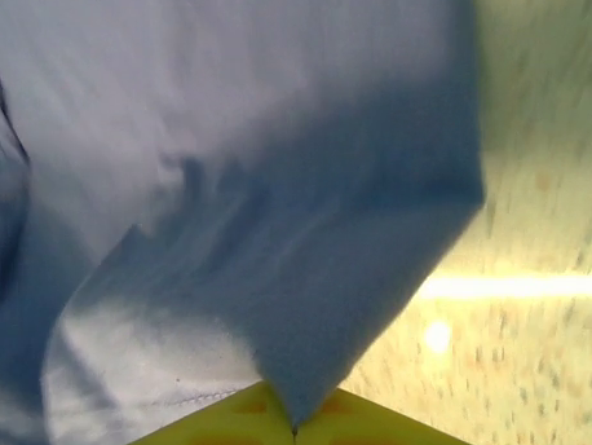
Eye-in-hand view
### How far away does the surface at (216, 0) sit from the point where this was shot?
6.6 inches.

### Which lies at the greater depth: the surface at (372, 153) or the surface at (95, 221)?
The surface at (95, 221).

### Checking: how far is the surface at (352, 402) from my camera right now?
3.1 inches.

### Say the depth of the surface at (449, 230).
5.9 inches.

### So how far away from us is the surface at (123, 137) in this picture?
8.4 inches.

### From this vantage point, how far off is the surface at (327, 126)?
6.6 inches.

